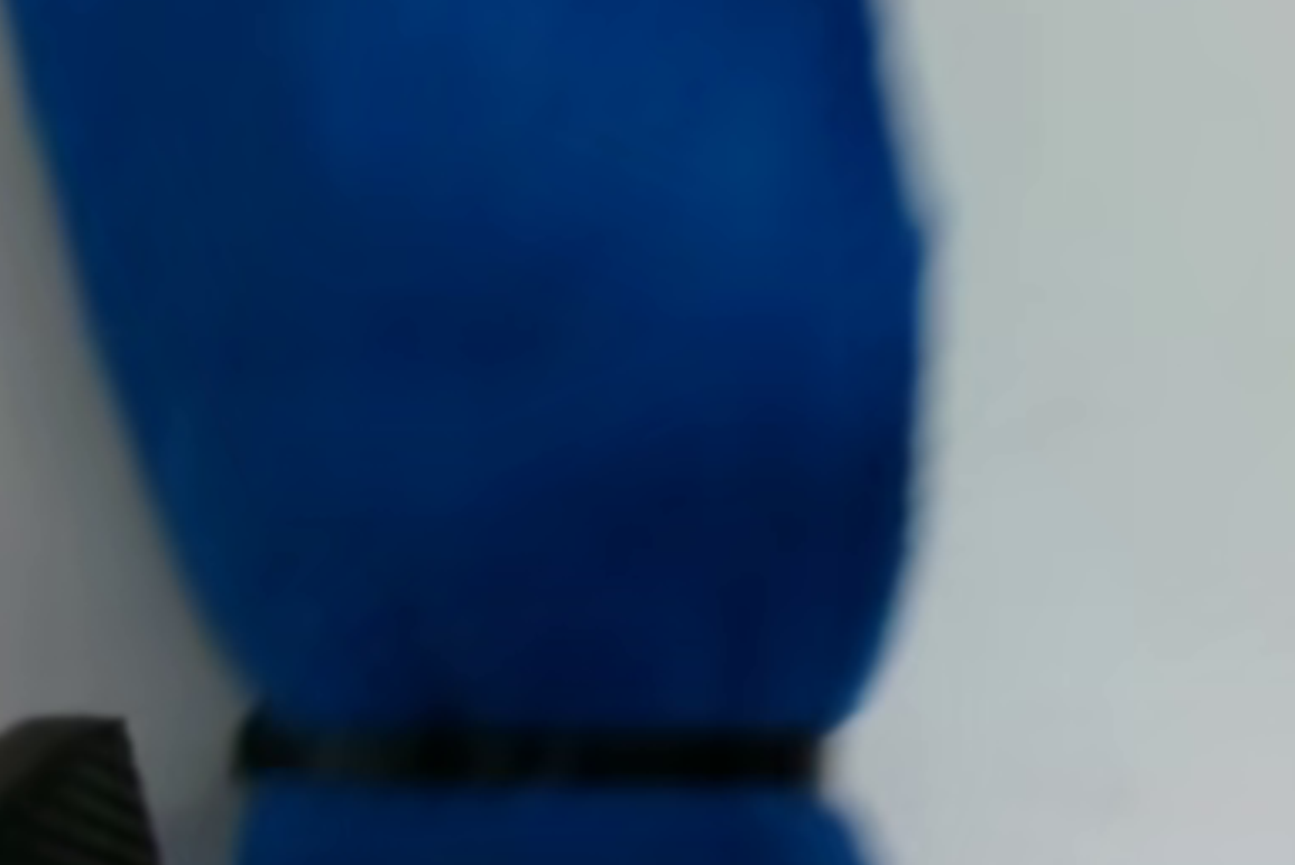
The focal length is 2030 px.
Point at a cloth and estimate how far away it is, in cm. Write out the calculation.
Location: (486, 321)
Edges: (159, 505), (917, 414)
Apparent span = √((917 − 159)² + (505 − 414)²) = 763 px
Real span ≈ 7.6 cm
Depth = focal length × real span / apparent span = 2030 × 7.6 / 763 = 20.2 cm
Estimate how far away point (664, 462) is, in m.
0.205
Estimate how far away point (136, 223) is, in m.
0.192
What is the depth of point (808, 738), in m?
0.213
